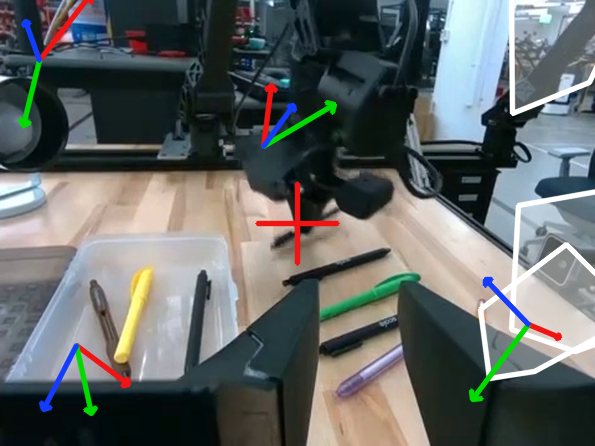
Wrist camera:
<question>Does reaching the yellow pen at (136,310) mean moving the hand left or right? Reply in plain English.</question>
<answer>Left!</answer>
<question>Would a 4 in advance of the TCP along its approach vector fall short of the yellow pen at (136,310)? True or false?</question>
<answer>True</answer>
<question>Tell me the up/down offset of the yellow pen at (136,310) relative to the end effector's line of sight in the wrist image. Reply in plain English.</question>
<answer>The yellow pen at (136,310) is 4.9 in down.</answer>
